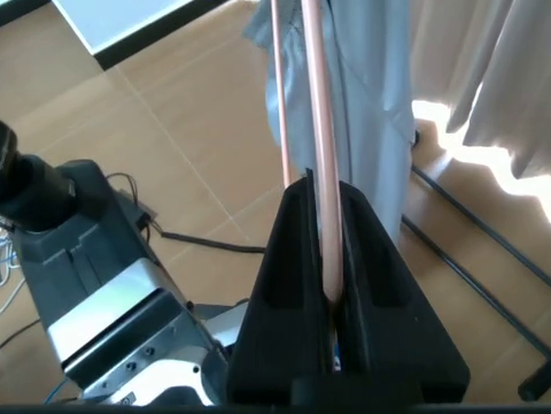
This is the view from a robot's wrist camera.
measured depth of the spot at (171, 139) (m):
1.433
camera range to the spot at (451, 156) (m):
1.143
farther target (the spot at (41, 369), the spot at (177, 30)):
spot at (177, 30)
the spot at (242, 204) vs the spot at (518, 113) farther:
spot at (242, 204)
